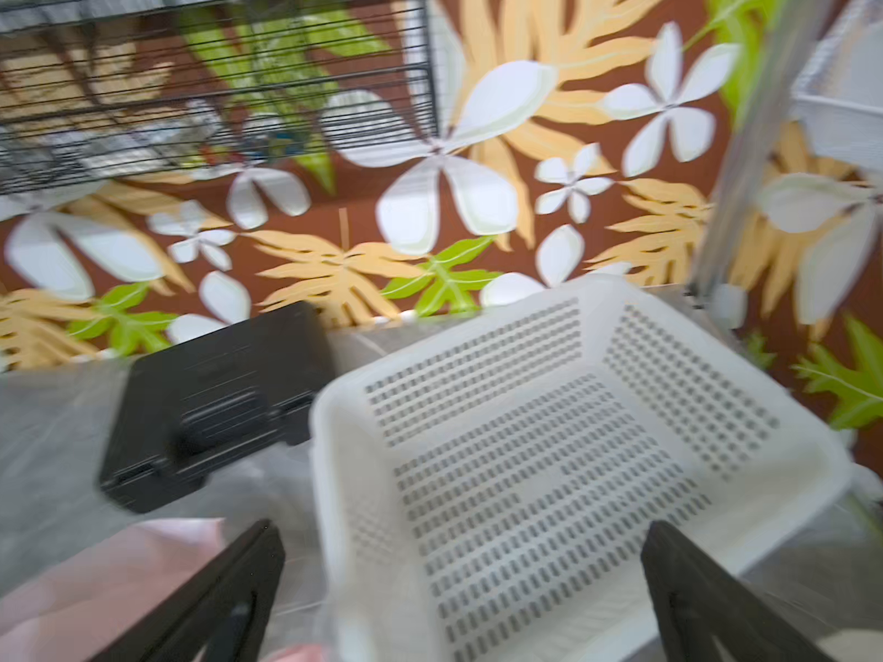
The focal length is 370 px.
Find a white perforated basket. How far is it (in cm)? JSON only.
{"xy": [562, 457], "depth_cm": 37.9}
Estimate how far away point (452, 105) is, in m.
0.419
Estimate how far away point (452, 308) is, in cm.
59.7
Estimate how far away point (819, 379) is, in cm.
40.7
